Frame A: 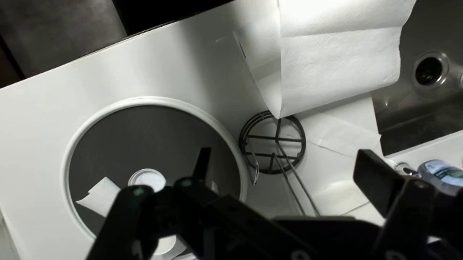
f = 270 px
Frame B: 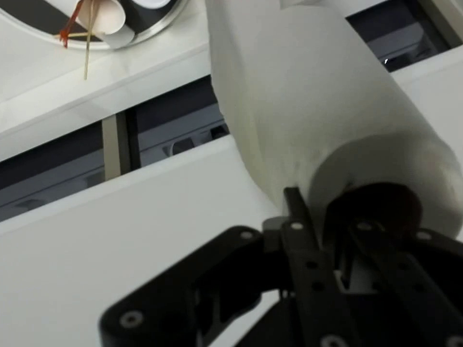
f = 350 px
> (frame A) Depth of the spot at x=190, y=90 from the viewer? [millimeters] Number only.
619
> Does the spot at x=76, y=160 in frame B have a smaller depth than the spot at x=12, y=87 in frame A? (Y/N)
N
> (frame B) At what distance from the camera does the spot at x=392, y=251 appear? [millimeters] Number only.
105
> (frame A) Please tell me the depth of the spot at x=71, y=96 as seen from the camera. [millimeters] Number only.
606
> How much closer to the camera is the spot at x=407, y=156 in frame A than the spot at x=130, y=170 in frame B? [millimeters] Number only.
271
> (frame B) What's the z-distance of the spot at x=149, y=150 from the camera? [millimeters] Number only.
1066
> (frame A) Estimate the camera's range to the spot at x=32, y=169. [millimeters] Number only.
650
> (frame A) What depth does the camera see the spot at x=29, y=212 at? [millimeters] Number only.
681
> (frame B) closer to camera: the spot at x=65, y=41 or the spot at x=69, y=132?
spot at x=65, y=41
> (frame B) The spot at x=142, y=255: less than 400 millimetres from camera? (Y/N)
N
